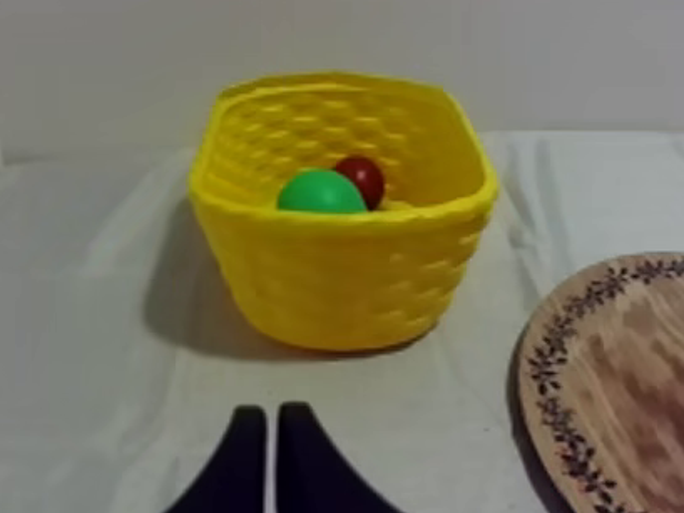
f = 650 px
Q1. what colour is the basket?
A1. bright yellow

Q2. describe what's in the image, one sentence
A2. A basket holding two round objects sits on a pale cloth-covered surface, with a round patterned plate at the right edge and dark gripper fingers at the bottom.

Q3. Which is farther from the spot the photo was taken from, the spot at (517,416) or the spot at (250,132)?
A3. The spot at (250,132)

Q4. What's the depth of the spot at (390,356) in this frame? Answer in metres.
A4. 0.405 meters

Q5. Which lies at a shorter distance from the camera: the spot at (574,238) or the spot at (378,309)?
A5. The spot at (378,309)

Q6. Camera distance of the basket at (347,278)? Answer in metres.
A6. 0.363 meters

